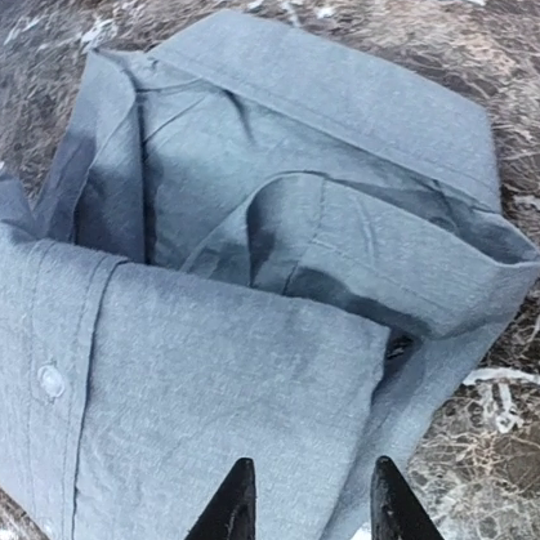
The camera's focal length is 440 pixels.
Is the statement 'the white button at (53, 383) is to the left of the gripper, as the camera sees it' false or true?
true

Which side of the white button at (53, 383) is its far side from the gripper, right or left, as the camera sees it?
left

